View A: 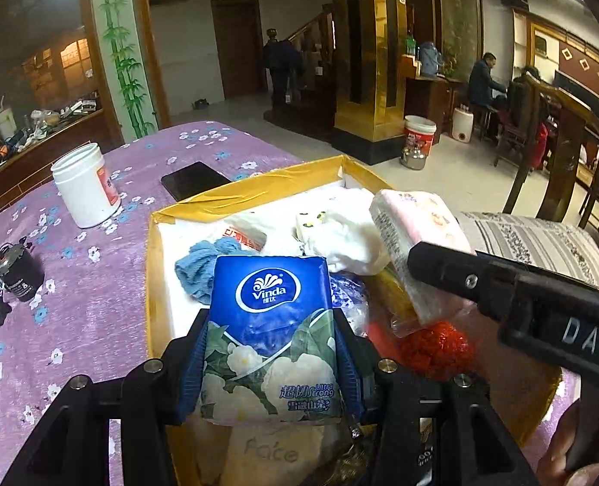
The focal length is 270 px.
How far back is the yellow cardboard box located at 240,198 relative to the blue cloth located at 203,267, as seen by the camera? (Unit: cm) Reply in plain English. By about 9.9 cm.
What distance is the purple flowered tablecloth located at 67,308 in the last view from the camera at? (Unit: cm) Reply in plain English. I'd estimate 19.7 cm.
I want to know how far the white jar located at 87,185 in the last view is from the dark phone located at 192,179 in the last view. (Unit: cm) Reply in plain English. About 16.5 cm, straight-line.
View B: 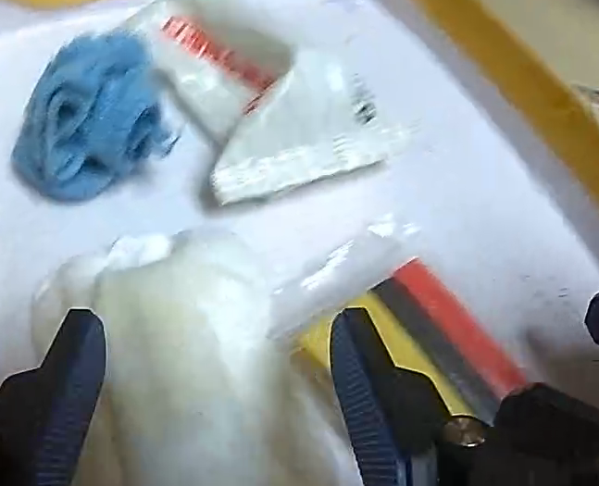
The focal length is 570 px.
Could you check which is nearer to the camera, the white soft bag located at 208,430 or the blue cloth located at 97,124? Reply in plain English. The white soft bag.
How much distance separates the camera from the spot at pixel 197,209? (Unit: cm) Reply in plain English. That's 19.5 cm.
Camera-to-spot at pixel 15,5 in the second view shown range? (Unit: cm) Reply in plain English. 21.5 cm.
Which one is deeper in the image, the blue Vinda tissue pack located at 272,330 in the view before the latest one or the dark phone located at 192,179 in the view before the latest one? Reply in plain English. Looks like the dark phone.
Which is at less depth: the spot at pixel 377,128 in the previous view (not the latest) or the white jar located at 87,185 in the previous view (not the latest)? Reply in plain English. It looks like the white jar located at 87,185 in the previous view (not the latest) is nearer.
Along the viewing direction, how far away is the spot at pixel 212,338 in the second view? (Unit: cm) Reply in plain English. Roughly 13.9 cm from the viewpoint.
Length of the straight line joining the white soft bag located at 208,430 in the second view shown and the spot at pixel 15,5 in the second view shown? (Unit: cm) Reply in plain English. Estimated: 20.2 cm.
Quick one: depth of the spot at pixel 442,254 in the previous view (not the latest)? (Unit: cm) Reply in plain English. Its depth is about 10.7 cm.
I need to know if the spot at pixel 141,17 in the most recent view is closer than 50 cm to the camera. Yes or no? Yes
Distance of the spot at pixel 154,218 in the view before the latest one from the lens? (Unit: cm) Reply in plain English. 24.5 cm or so.
